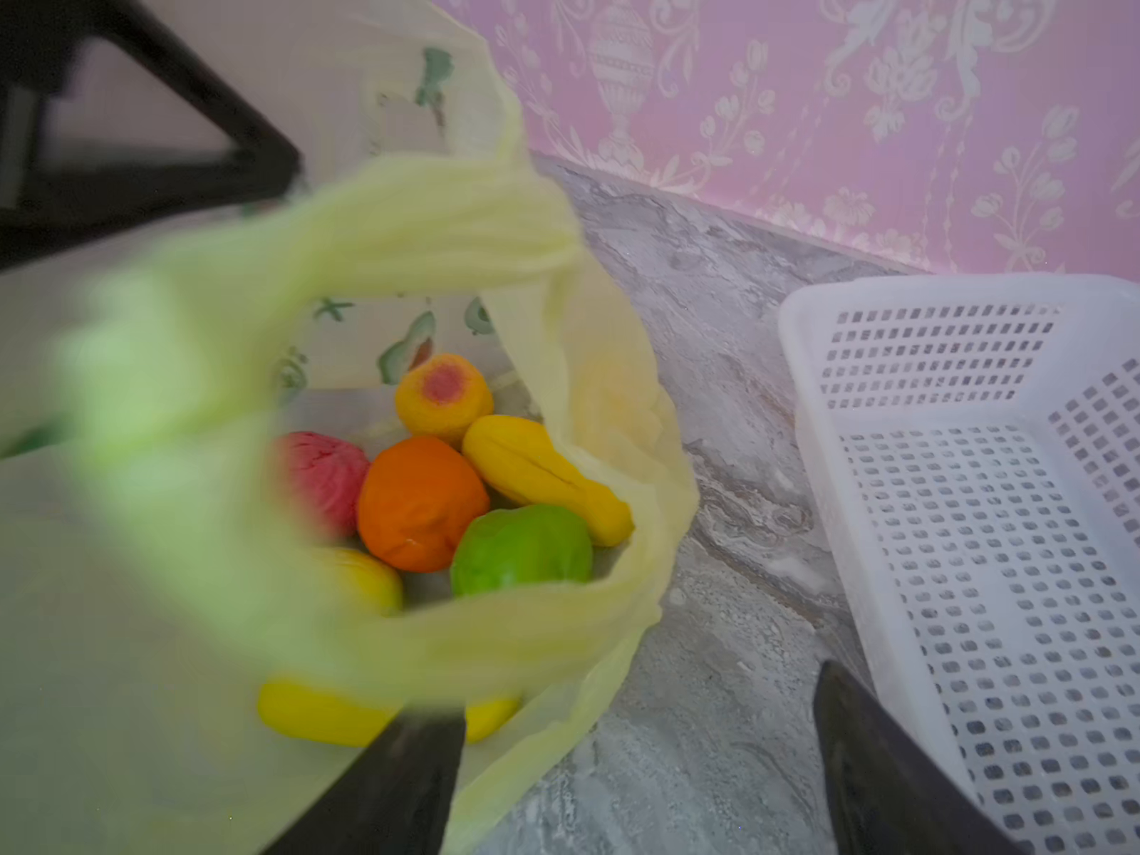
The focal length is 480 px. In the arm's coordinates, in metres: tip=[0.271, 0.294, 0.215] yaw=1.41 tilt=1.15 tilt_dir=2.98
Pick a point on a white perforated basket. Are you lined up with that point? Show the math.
White perforated basket: pixel (1057, 482)
Where the gripper would land if lowered straight down: (627, 778)
Gap right in the picture ≈ 0.315 m
Gap up in the picture ≈ 0.164 m
Picture right, in the arm's axes = (cos(yaw), sin(yaw)) = (cos(1.41), sin(1.41)) = (0.160, 0.987)
Picture up, in the arm's axes = (-sin(yaw), cos(yaw)) = (-0.987, 0.160)
Move = gap right × picture right + gap up × picture up = 0.315 × (0.160, 0.987) + 0.164 × (-0.987, 0.160) = (-0.111, 0.337) m
Goal = tip + move = (0.271, 0.294) + (-0.111, 0.337) = (0.160, 0.631) m
Length of the move = √((-0.111)² + 0.337²) = 0.355 m
Lined up (within 0.02 m)? 0.355 ≥ 0.02, so no
